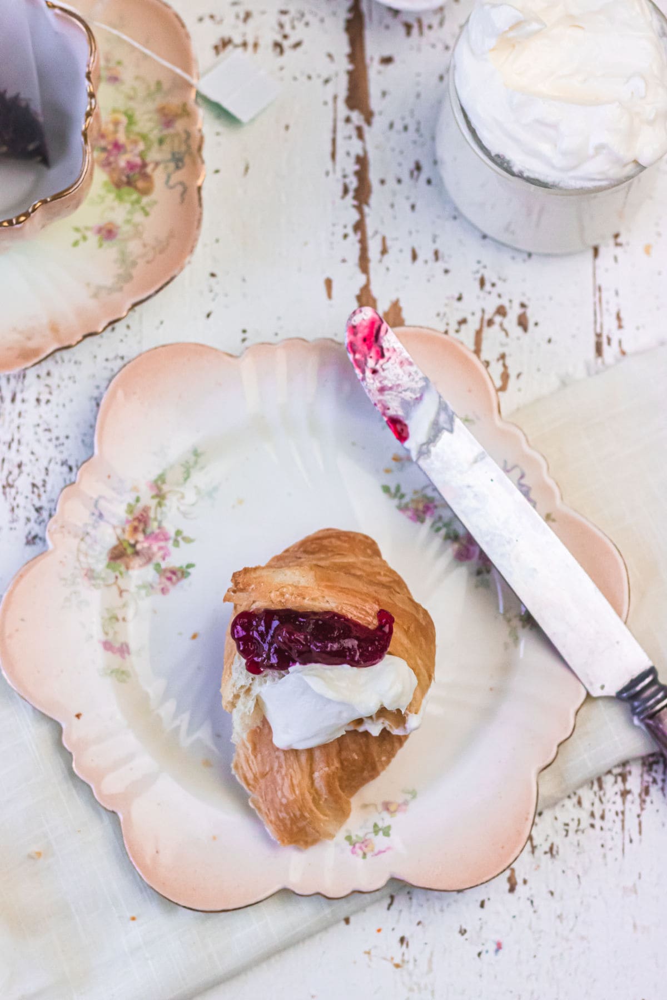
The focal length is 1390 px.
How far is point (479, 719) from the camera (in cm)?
45.9
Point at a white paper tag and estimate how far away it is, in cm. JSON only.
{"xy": [239, 86], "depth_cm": 49.5}
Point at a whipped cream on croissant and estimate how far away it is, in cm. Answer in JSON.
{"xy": [335, 700], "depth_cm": 41.1}
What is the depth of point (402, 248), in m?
0.493
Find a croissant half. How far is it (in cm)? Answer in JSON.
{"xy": [354, 754], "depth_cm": 43.4}
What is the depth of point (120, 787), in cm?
44.1
